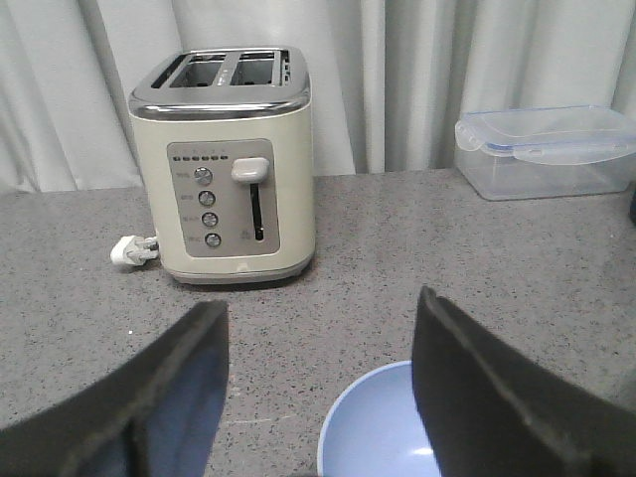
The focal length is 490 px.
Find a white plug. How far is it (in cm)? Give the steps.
Location: (131, 250)
Opposite edges: (134, 236), (134, 265)
Span in the image = 265 - 236 = 29 px
Real span ≈ 3.0 cm
Depth = focal length * real span / span in the image = 490 * 3.0 / 29 = 50.7 cm
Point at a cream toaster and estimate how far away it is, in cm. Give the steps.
Location: (222, 116)
Opposite edges: (141, 168), (312, 162)
Span in the image = sqrt((312 - 141)^2 + (168 - 162)^2) = 171 px
Real span ≈ 14.2 cm
Depth = focal length * real span / span in the image = 490 * 14.2 / 171 = 40.7 cm
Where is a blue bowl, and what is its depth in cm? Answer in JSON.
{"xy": [372, 434], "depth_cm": 29.9}
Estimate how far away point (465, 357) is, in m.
0.088
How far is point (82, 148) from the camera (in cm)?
64.0
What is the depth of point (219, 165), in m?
0.391
